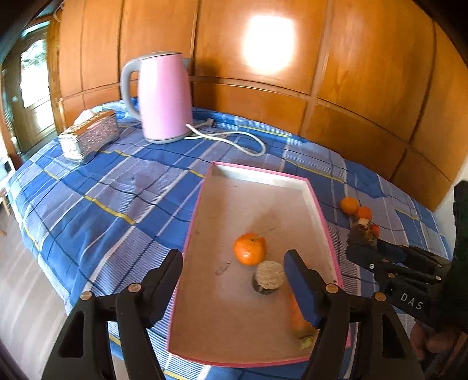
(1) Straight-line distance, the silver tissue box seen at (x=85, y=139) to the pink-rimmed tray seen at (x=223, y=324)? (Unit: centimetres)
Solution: 50.0
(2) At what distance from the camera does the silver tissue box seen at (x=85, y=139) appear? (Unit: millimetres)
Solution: 325
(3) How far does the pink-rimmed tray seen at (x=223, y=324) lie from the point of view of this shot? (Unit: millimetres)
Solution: 157
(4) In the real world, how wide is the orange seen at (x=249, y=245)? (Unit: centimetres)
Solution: 3.7
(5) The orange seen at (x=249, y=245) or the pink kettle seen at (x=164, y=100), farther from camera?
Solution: pink kettle
